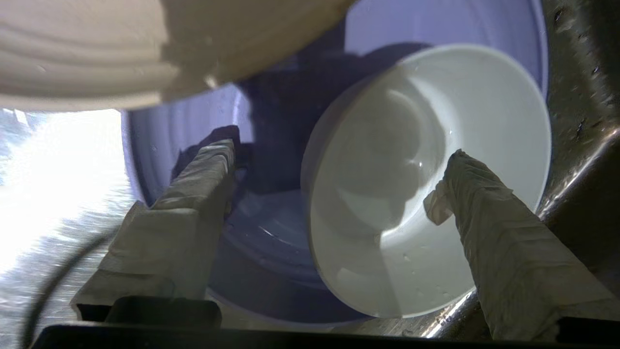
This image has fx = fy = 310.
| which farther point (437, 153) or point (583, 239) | Point (583, 239) |
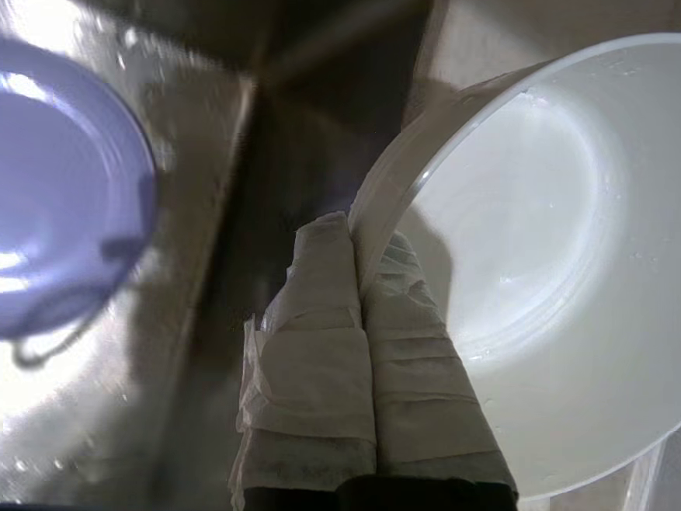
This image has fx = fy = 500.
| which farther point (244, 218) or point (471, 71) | Point (244, 218) |
